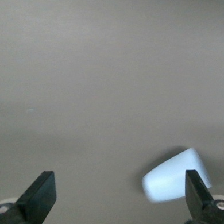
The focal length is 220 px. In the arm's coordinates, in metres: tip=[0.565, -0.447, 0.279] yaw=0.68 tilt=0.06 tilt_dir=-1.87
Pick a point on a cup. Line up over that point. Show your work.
Cup: pixel (174, 176)
Where the gripper would land: (136, 114)
Gap right in the picture ≈ 0.072 m
Gap up in the picture ≈ -0.115 m
Picture right, in the arm's axes = (cos(yaw), sin(yaw)) = (cos(0.68), sin(0.68)) = (0.778, 0.629)
Picture up, in the arm's axes = (-sin(yaw), cos(yaw)) = (-0.629, 0.778)
Move = gap right × picture right + gap up × picture up = 0.072 × (0.778, 0.629) + (-0.115) × (-0.629, 0.778) = (0.128, -0.044) m
New position = tip + move = (0.565, -0.447) + (0.128, -0.044) = (0.693, -0.491) m
Length of the move = √(0.128² + (-0.044)²) = 0.135 m
Lined up before the move (within 0.02 m)? 0.135 ≥ 0.02, so no
